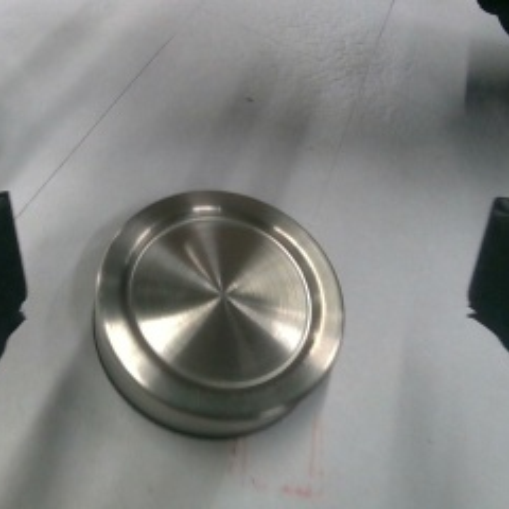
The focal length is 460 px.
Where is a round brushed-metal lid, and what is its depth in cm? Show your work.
Position in the image: (219, 304)
Opposite edges: (125, 224), (299, 398)
Apparent size = sqrt((299 - 125)^2 + (398 - 224)^2) = 246 px
Actual size ≈ 7.0 cm
Depth = focal length * actual size / apparent size = 460 * 7.0 / 246 = 13.1 cm
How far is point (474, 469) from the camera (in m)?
0.14
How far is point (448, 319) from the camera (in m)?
0.17
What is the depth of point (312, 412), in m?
0.14
